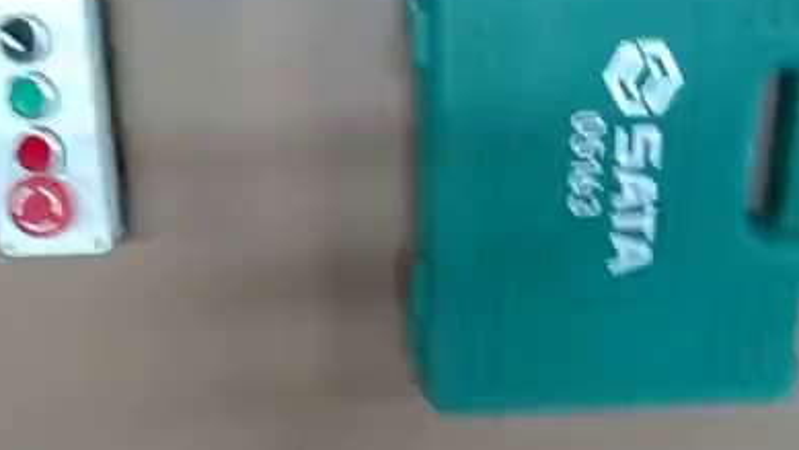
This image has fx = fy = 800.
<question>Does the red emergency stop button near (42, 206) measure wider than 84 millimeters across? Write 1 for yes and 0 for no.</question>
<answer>0</answer>
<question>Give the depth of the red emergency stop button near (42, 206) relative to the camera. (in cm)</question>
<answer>About 48.6 centimeters.</answer>
